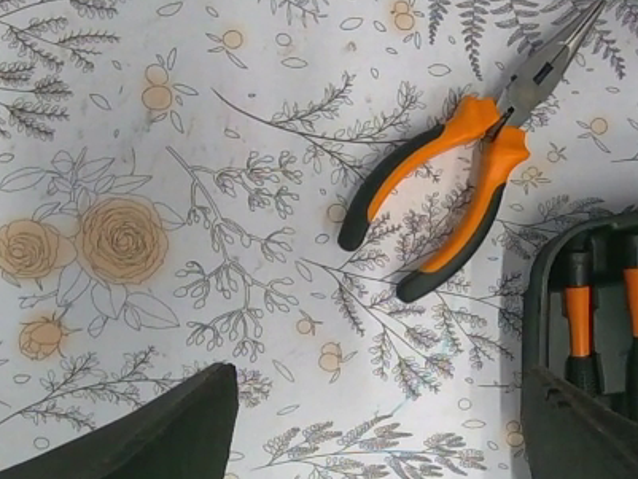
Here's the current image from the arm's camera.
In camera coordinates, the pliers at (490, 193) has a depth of 27 cm.
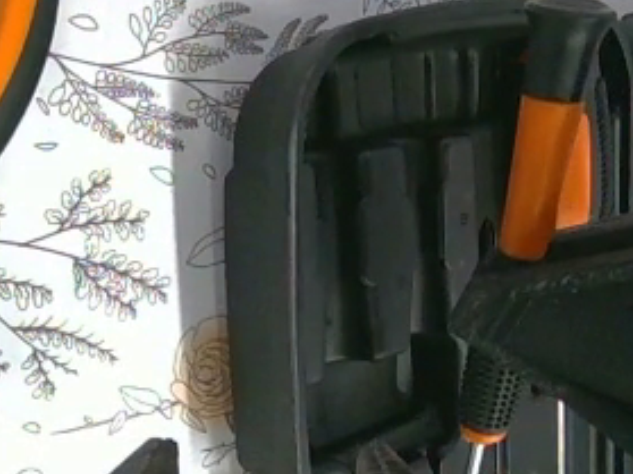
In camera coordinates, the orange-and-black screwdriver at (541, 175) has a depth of 17 cm.
